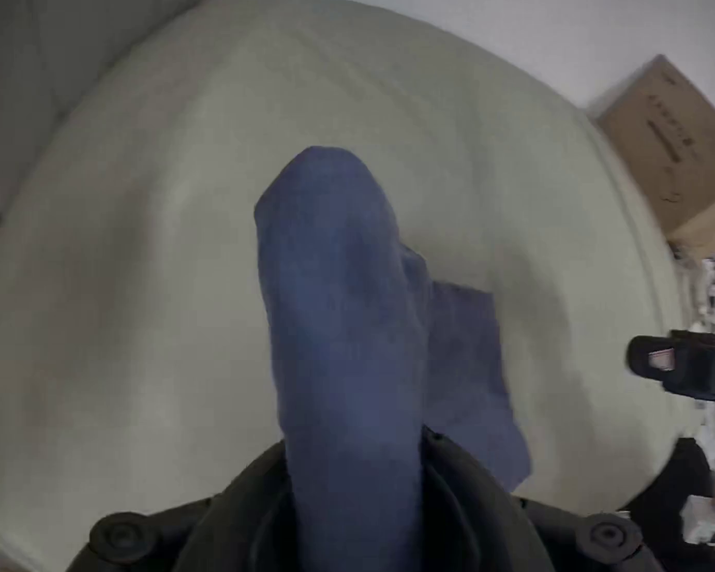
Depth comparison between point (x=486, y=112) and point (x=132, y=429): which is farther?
Point (x=486, y=112)
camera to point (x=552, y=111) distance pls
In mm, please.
About 605 mm
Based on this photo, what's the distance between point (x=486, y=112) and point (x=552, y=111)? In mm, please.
About 400 mm
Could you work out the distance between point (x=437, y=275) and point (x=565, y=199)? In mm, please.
About 336 mm
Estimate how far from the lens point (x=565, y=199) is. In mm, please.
About 397 mm
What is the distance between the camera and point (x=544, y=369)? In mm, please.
About 251 mm
